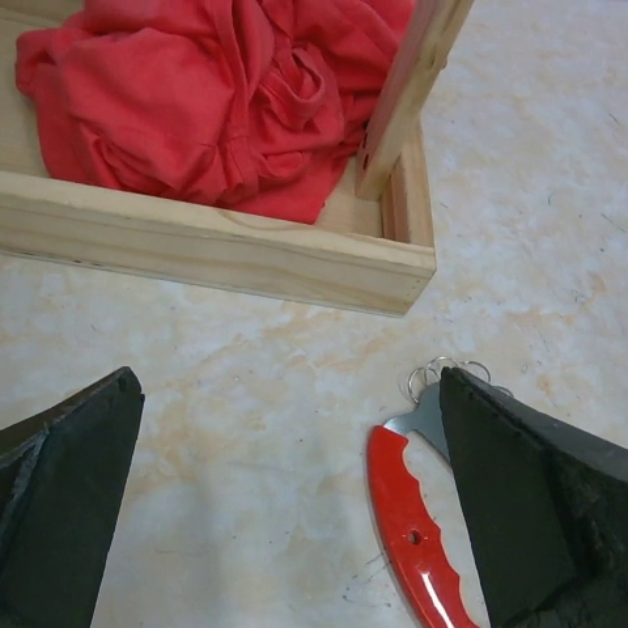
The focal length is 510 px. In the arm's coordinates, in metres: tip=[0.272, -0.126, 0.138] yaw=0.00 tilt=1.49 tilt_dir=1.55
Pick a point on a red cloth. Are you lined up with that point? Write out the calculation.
Red cloth: at (224, 104)
Going straight down, the gripper lands at: (247, 499)
Error right in the picture ≈ -0.032 m
Error up in the picture ≈ 0.189 m
Picture right, in the arm's axes = (cos(yaw), sin(yaw)) = (cos(0.00), sin(0.00)) = (1.000, 0.000)
Picture up, in the arm's axes = (-sin(yaw), cos(yaw)) = (0.000, 1.000)
Move = error right * picture right + error up * picture up = -0.032 * (1.000, 0.000) + 0.189 * (0.000, 1.000) = (-0.032, 0.189) m
Target = tip + move = (0.272, -0.126) + (-0.032, 0.189) = (0.240, 0.063) m
Distance to move = sqrt((-0.032)^2 + 0.189^2) = 0.192 m
Lined up (within 0.02 m)? 0.192 >= 0.02, so no
